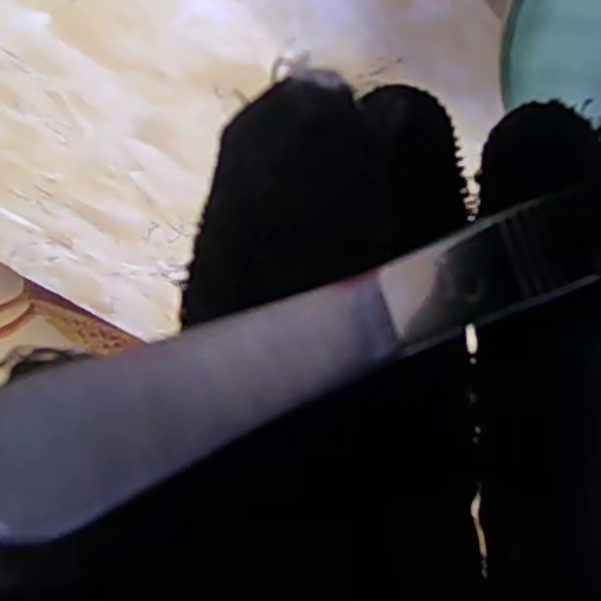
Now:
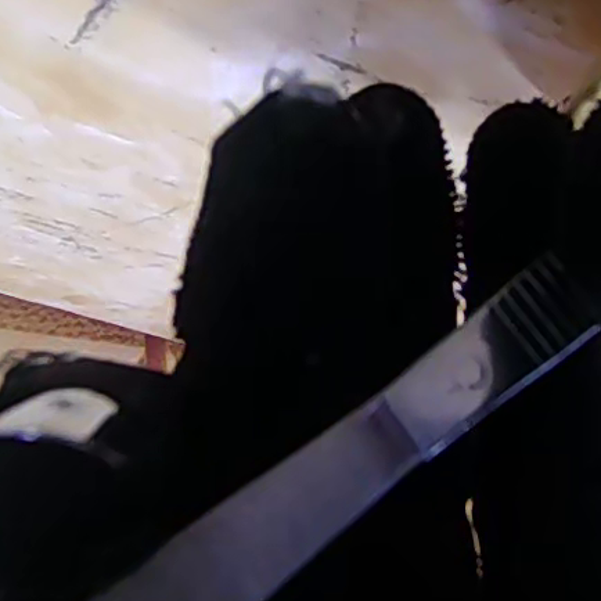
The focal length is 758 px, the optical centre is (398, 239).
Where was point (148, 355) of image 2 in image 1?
hidden
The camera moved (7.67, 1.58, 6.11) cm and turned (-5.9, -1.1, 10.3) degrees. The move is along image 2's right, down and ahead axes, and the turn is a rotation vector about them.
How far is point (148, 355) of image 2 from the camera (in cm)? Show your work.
In image 1: hidden, so can't triangulate
Estimated depth ~ 38.9 cm
